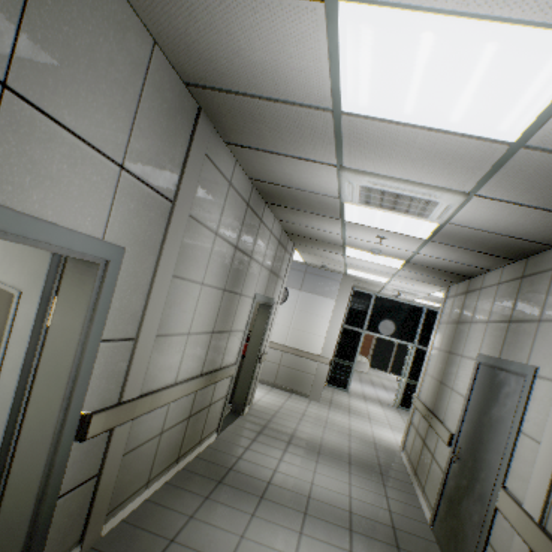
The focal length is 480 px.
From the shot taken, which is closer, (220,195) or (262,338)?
(220,195)

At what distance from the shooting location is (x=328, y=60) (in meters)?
2.37

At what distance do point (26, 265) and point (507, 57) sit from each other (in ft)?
8.71

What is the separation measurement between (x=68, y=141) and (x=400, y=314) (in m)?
14.1

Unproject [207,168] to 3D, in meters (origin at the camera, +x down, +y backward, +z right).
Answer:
(-0.85, -3.85, -0.56)

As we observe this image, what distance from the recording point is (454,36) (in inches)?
77.2

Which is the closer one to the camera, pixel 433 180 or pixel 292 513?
pixel 433 180

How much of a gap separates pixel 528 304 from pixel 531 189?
191cm

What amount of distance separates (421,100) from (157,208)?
171 cm

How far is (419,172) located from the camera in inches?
140

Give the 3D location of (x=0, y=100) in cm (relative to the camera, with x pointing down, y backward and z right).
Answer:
(-63, -171, -100)

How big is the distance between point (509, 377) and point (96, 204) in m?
4.11

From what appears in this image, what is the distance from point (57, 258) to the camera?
268 cm

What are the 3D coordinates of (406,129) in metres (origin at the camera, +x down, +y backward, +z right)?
(-0.84, -2.90, 0.75)

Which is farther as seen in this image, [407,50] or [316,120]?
[316,120]

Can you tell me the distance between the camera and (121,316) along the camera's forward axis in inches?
120

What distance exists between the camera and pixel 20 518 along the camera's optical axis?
2527 millimetres

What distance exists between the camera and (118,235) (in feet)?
9.05

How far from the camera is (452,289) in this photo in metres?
8.87

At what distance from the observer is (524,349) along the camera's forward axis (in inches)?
181

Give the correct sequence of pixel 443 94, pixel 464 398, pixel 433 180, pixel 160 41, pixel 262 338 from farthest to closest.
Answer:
pixel 262 338, pixel 464 398, pixel 433 180, pixel 160 41, pixel 443 94

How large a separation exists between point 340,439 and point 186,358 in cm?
529

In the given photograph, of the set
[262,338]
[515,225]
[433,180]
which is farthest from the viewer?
[262,338]
